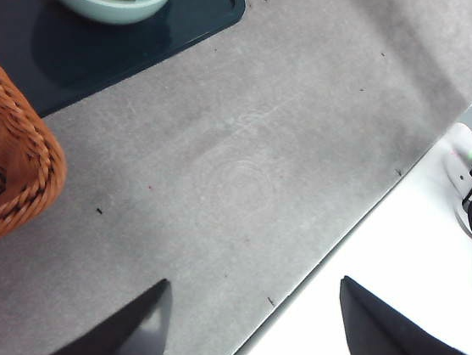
tool tip to the wicker basket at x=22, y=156, distance please
Report lengths in mm.
202 mm
